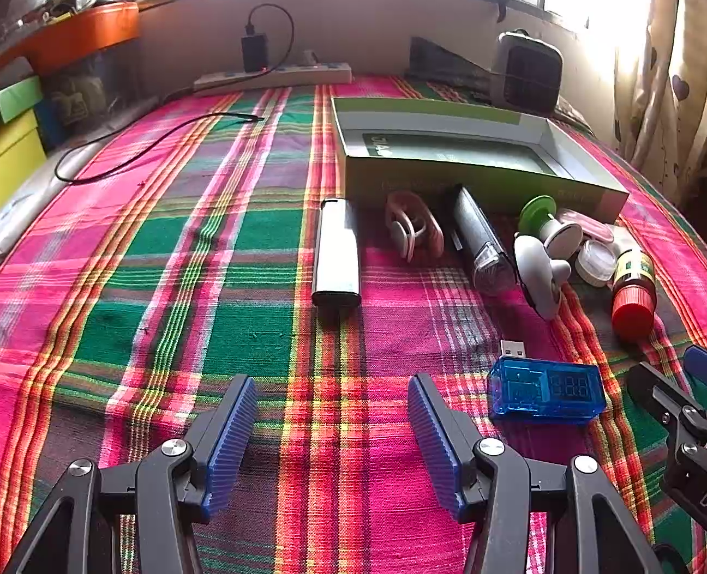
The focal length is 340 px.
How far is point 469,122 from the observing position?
30.2cm

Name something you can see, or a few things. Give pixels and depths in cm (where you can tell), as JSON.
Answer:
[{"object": "blue USB tester", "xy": [545, 388], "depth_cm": 11.3}, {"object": "black cable", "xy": [153, 145]}, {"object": "silver power bank", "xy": [336, 252], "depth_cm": 16.5}, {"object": "power strip", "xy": [272, 74], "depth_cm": 44.2}]

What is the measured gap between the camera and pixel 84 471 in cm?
5.1

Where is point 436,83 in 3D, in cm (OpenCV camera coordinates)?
(15.7, -37.0, 52.0)

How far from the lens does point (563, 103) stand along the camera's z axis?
486mm

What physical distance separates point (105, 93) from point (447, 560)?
2.240 feet

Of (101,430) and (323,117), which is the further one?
(323,117)

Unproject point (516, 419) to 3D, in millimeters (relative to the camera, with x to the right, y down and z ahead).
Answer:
(64, 51, 113)

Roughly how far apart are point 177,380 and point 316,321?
66 millimetres

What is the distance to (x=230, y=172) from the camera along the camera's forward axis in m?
0.242

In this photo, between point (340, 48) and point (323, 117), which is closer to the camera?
point (323, 117)

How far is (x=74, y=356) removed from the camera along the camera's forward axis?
123 millimetres

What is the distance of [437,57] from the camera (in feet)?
1.647

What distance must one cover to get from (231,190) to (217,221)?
0.037 metres

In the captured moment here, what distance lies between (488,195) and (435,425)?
0.167 meters

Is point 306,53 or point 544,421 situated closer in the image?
point 544,421

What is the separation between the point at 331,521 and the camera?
3.55 inches

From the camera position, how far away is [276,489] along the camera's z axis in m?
0.096
